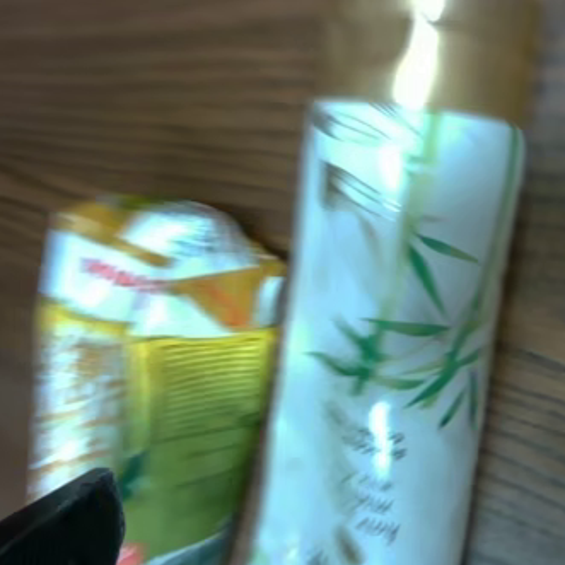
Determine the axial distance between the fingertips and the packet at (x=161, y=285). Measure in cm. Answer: about 6.1 cm
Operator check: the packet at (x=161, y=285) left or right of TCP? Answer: left
